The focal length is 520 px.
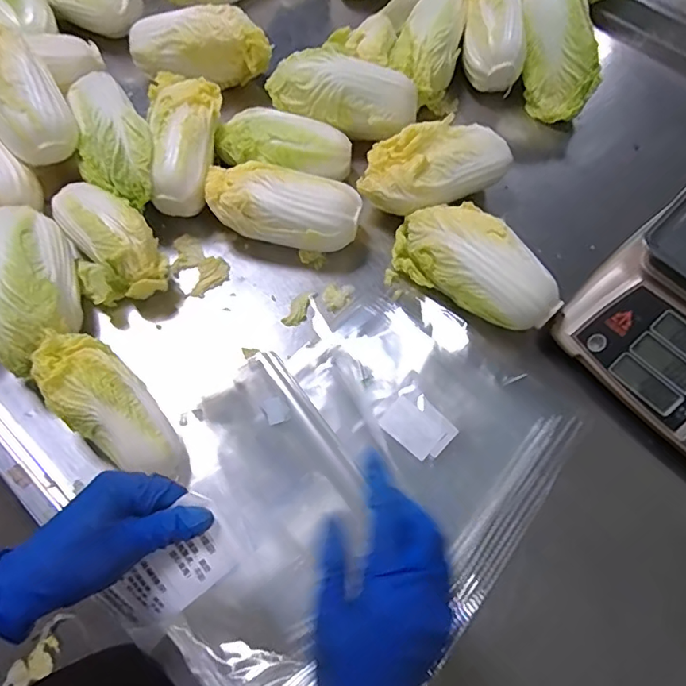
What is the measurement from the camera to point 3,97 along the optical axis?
0.57m

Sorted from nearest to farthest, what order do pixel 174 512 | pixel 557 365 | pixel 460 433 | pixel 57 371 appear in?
pixel 174 512 < pixel 57 371 < pixel 460 433 < pixel 557 365

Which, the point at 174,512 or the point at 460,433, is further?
the point at 460,433

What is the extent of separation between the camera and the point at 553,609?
48.7 cm

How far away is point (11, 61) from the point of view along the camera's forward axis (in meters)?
0.58

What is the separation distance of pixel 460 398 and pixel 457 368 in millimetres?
38

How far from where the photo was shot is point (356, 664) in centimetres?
29.5

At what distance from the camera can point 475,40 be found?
738 mm

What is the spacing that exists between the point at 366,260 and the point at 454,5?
417 mm

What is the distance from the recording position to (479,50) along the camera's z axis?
73.5cm

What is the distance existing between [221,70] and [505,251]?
48.2 cm

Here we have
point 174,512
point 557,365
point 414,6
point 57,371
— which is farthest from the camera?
point 414,6

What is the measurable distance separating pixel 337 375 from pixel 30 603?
0.34m

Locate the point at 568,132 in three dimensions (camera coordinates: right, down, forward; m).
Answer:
(0.333, -0.311, 0.766)

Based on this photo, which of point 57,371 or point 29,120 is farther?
point 29,120

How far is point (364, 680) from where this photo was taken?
293mm

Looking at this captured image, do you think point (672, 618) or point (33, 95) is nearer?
point (672, 618)

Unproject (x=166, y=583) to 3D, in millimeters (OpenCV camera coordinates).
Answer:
(-123, 167, 362)

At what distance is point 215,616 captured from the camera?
1.684ft

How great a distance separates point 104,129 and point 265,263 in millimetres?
235

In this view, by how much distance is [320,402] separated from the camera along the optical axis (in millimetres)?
562

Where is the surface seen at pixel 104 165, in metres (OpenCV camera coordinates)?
(-0.272, -0.202, 0.592)

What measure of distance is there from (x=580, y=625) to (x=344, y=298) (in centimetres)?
40.7
